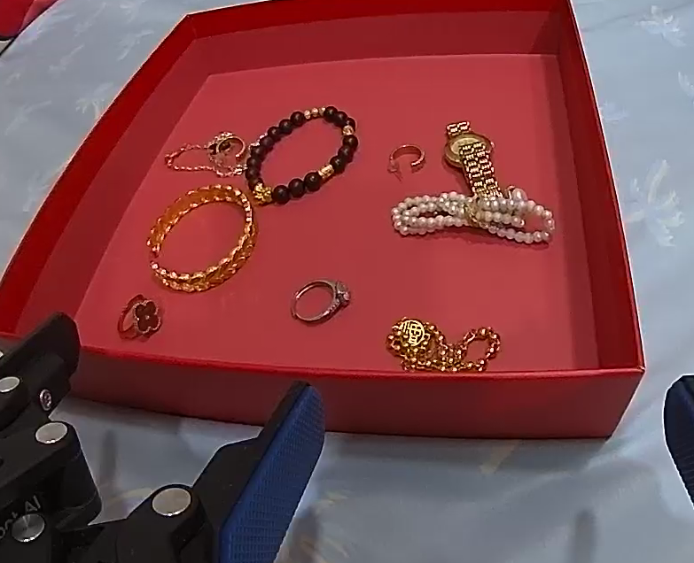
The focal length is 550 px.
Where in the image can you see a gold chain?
[442,344]

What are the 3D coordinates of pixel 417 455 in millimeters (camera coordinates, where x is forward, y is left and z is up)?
(178, -22, -59)

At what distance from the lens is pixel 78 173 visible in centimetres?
25.0

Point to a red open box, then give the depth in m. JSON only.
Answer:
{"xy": [74, 238], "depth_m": 0.250}

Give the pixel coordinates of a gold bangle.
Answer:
(167, 273)

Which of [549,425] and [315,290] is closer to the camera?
[549,425]

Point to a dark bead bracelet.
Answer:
[278,136]

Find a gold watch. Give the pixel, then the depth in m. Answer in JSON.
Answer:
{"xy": [478, 167], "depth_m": 0.239}

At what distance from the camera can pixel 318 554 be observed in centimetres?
16.6

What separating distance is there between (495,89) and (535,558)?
241 mm

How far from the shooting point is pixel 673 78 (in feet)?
0.88

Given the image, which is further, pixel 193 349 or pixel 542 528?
pixel 193 349

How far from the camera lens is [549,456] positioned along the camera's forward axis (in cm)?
16.6

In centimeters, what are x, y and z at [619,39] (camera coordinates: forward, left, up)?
(29.8, -17.0, 15.9)

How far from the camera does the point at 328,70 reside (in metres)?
0.33

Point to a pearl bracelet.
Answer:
(429,220)

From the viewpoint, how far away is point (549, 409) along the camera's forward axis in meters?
0.15

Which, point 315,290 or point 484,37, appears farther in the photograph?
point 484,37

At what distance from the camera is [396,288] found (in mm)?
221

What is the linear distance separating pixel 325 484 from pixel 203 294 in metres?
0.10

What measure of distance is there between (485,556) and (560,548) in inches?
0.93

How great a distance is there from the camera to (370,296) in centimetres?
22.1

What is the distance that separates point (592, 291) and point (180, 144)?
0.25m
